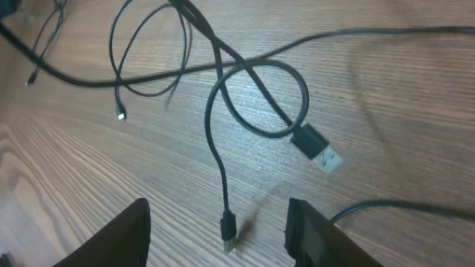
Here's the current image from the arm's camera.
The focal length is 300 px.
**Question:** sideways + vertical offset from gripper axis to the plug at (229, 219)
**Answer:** About 0.004 m to the right and 0.121 m down.

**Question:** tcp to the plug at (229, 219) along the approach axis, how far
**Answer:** Roughly 0.116 m ahead of the tips.

